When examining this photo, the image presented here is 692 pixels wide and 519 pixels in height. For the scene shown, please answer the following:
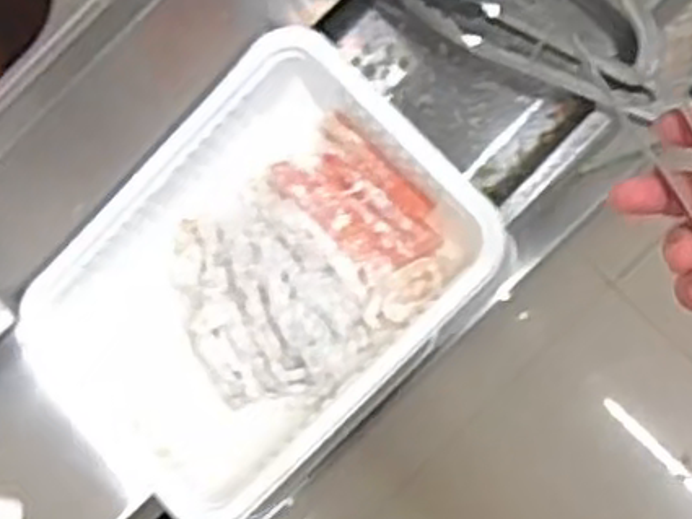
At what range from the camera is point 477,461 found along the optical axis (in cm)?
157.6

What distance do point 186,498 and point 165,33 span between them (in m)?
0.288

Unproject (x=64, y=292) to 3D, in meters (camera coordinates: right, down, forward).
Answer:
(-0.174, 0.021, 0.679)

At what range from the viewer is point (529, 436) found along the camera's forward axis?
1.575m

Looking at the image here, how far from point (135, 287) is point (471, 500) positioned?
3.378ft

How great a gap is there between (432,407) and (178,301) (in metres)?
0.908

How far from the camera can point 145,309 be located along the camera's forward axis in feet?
2.265

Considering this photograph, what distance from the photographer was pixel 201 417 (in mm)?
678

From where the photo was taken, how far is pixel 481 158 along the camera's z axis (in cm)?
71.8

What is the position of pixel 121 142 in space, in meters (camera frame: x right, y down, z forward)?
(-0.142, -0.073, 0.704)

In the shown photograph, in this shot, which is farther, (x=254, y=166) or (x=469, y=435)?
(x=469, y=435)

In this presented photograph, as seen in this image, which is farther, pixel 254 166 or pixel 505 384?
pixel 505 384

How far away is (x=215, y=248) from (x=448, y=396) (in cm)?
91.5

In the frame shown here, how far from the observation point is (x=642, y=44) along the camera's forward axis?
2.228ft

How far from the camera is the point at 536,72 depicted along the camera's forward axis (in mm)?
692

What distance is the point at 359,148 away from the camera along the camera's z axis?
0.681m

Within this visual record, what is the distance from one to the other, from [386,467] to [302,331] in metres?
0.907

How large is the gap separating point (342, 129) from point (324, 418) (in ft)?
0.592

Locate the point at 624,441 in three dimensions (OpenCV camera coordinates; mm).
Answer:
(409, 268, 1585)

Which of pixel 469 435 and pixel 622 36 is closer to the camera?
pixel 622 36

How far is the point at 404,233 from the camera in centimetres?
67.1
